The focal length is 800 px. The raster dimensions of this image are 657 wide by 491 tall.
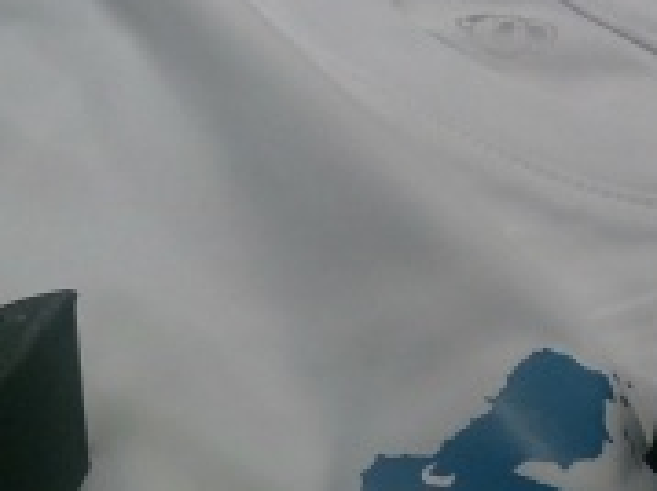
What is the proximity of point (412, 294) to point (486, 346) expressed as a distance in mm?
11

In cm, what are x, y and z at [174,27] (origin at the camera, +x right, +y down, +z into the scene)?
(-2.4, -3.3, 12.4)

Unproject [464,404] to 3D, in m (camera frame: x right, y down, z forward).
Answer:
(0.015, 0.018, 0.090)

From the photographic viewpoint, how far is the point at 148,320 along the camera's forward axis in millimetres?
97

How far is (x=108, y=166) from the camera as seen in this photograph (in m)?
0.111

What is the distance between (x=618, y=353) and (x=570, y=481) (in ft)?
0.065

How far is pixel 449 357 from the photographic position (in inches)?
3.64

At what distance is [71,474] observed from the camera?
0.269ft

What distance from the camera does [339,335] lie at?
96 millimetres

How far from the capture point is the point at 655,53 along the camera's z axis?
0.465 feet

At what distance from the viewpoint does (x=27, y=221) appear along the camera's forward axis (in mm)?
105

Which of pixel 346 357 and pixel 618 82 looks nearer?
pixel 346 357

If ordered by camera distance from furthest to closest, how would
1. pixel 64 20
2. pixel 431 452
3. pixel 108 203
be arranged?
pixel 64 20 → pixel 108 203 → pixel 431 452

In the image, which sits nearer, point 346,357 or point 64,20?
point 346,357

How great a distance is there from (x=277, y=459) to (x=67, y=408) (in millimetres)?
23

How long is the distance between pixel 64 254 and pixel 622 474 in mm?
71

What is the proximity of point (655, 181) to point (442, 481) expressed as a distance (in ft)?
0.178

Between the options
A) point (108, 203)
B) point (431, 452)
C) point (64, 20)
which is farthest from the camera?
point (64, 20)

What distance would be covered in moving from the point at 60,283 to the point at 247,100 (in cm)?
3.6

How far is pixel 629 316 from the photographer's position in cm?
9.8

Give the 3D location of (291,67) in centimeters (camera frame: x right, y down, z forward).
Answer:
(-0.5, -2.5, 11.5)

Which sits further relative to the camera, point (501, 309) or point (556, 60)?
point (556, 60)

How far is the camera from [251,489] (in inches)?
3.38
